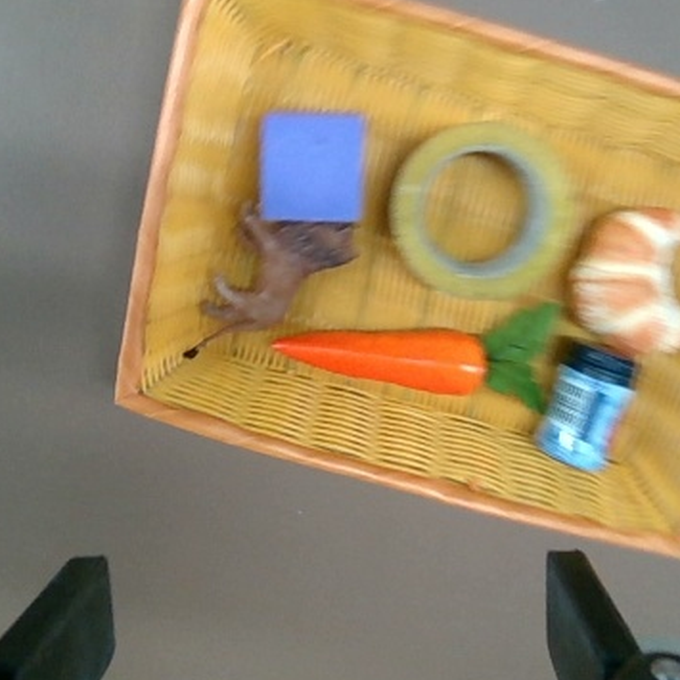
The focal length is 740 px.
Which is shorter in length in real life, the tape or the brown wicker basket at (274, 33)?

tape

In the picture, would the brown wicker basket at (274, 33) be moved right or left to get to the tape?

right

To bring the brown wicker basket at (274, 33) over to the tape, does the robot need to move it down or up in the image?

down

